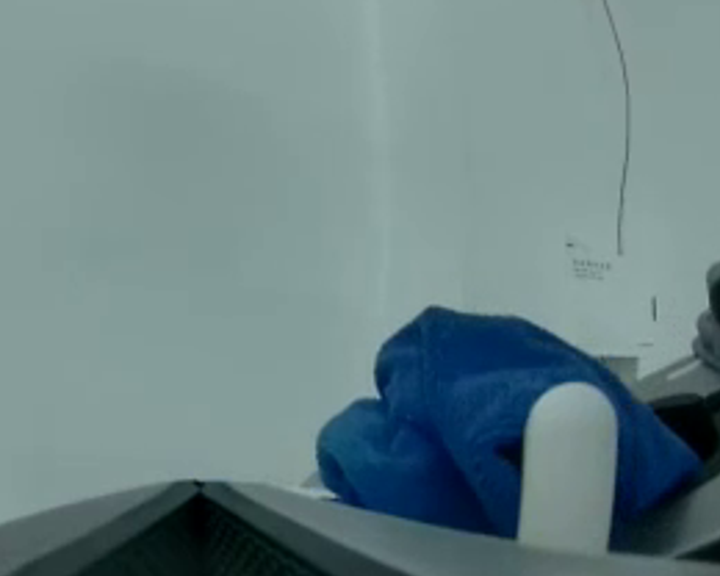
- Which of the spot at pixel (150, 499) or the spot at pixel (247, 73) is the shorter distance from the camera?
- The spot at pixel (150, 499).
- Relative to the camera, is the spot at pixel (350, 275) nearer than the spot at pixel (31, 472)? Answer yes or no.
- No.
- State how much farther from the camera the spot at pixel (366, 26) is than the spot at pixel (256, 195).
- 15.0 centimeters.
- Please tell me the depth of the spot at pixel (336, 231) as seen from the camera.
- 53.4 centimeters.
